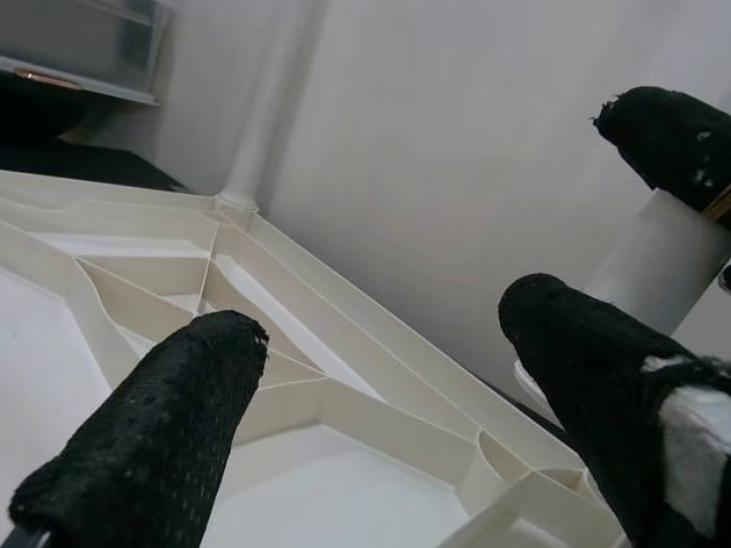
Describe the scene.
Black fabric-covered gripper fingers reach in from the left and right over a cream-coloured panel with raised ribs, with a white cylinder by the fingers on the right. A pale post rises from the panel's far corner. Behind it is a plain whitish wall, with a dark surface and a greyish panel at the upper left.
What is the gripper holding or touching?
The black fingers on the right appear to be holding a smooth white cylinder.
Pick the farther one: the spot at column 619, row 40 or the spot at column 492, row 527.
the spot at column 619, row 40
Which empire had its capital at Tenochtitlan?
The Aztec Empire
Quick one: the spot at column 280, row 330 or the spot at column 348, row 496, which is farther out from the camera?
the spot at column 280, row 330
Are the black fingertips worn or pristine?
Worn and frayed
